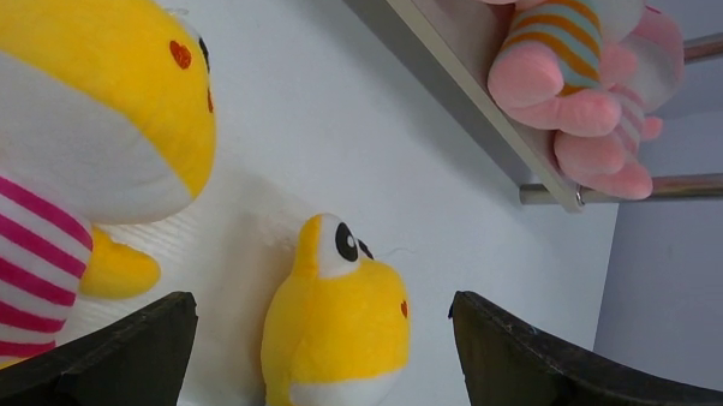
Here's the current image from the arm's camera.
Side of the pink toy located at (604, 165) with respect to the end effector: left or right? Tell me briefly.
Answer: With the gripper as reference, the pink toy located at (604, 165) sits to the right.
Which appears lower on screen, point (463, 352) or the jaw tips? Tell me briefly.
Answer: Point (463, 352) is lower in the image.
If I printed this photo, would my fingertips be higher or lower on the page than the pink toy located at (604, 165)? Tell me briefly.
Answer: The fingertips are lower in the photo.
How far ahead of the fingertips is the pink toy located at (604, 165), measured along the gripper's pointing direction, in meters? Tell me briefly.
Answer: The approach depth from the fingertips to the pink toy located at (604, 165) is about 0.222m.
